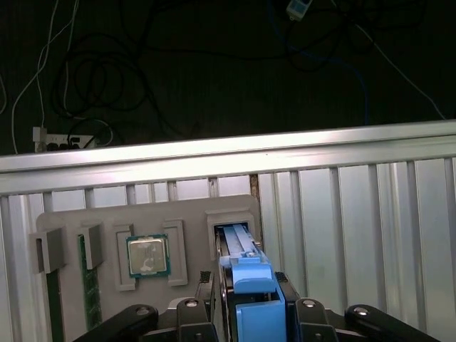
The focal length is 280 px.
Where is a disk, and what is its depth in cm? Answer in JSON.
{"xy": [251, 284], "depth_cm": 12.1}
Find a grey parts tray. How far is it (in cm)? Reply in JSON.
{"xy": [192, 211], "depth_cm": 26.4}
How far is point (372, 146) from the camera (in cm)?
27.9
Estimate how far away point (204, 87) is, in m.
1.095
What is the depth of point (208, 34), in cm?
109.1
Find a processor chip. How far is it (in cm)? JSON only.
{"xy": [147, 255], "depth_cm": 25.0}
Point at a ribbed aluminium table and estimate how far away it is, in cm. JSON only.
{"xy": [357, 214], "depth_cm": 27.9}
